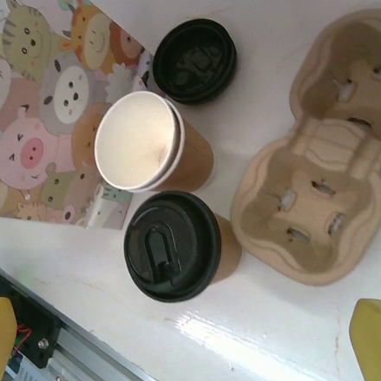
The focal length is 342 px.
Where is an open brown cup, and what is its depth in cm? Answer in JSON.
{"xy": [138, 141], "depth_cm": 34.9}
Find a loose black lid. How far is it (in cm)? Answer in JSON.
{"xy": [196, 59], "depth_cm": 37.3}
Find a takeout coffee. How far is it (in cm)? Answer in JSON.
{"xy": [172, 245], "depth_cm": 25.6}
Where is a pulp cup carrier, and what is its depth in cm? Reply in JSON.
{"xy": [336, 152], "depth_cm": 25.4}
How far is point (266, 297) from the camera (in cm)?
31.5
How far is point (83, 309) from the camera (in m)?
0.435
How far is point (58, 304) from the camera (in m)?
0.461
